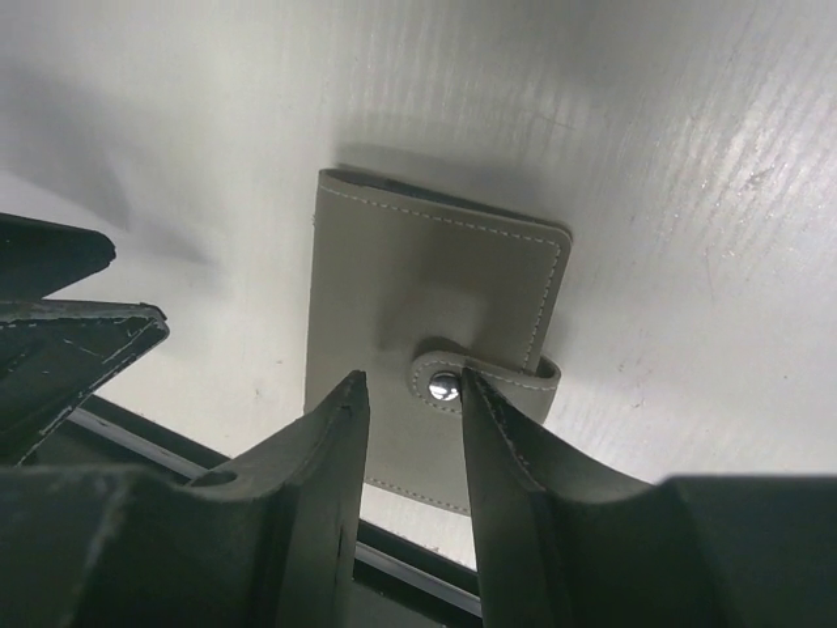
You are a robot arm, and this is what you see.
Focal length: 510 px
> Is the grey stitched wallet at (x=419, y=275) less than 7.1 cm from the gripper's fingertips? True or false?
True.
